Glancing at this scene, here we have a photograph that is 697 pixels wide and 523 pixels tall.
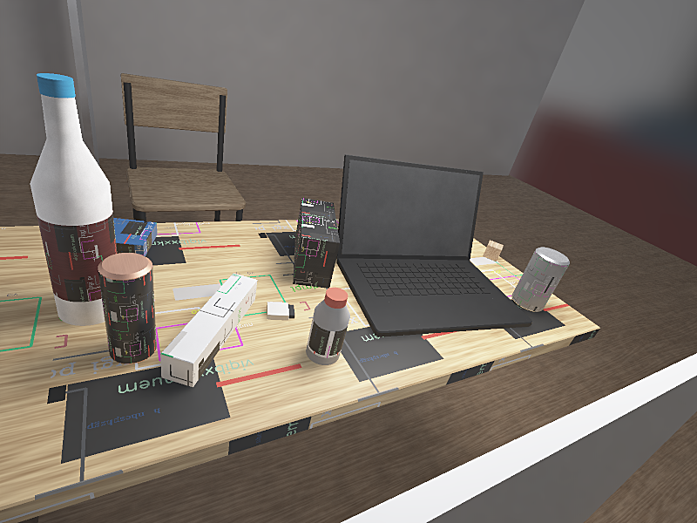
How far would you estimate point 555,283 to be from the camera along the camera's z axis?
2.465 feet

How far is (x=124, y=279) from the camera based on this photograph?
0.41 meters

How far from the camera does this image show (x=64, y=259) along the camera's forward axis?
455 millimetres

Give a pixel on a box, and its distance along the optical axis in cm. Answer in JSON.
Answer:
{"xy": [315, 244], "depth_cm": 65.3}

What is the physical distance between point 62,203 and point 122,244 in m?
0.23

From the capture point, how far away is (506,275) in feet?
2.97

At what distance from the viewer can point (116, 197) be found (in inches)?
95.25

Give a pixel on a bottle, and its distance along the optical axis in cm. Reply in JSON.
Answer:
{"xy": [71, 207], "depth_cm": 42.6}

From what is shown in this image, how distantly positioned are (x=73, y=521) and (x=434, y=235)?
1131mm

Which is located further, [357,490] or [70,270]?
[357,490]

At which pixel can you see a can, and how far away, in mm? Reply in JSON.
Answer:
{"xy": [540, 279], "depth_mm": 750}

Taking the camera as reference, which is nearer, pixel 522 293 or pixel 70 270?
pixel 70 270

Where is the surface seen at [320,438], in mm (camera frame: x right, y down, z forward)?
(-96, 599, 1288)

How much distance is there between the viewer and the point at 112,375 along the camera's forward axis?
1.490 ft

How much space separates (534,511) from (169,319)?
516 mm

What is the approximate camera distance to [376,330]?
613 millimetres

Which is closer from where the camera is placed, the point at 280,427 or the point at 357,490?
the point at 280,427

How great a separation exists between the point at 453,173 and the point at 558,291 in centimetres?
217.6

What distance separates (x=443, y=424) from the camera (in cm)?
145.0

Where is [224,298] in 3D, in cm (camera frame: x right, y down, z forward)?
(-18.0, 5.4, 55.3)
